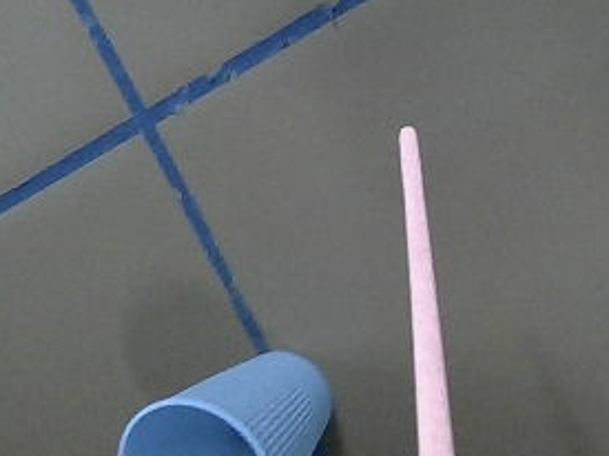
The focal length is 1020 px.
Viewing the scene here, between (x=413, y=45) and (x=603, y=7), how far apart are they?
93 mm

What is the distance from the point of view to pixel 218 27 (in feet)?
1.78

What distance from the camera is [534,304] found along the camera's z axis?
507 mm

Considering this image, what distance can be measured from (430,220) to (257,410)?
13.0 cm

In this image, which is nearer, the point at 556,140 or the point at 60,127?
the point at 556,140

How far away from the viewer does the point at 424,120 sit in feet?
1.67

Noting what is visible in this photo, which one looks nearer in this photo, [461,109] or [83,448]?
[461,109]

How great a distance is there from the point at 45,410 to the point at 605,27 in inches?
16.10

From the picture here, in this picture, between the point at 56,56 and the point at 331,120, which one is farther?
the point at 56,56

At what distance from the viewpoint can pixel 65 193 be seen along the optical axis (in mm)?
607

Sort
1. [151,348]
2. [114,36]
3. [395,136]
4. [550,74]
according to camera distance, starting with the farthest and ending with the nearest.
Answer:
[151,348] → [114,36] → [395,136] → [550,74]

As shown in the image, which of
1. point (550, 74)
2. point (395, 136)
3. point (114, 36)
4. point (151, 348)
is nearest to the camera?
point (550, 74)

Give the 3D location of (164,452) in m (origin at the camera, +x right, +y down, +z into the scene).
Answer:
(-0.071, 0.115, 0.524)

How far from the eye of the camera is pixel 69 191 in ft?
1.99

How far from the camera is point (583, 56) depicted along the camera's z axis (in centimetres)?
47.2

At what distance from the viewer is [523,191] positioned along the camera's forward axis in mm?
497

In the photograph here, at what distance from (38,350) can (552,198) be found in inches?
13.15

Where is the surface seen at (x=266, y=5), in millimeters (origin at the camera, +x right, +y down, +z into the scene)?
(-19, -114, 530)

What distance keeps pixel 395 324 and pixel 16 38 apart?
0.27m

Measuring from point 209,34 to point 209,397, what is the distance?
7.60 inches

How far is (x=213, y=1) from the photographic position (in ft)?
1.78

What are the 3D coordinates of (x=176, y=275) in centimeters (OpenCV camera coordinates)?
(-7.3, 2.7, 58.9)

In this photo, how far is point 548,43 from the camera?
47.7 cm
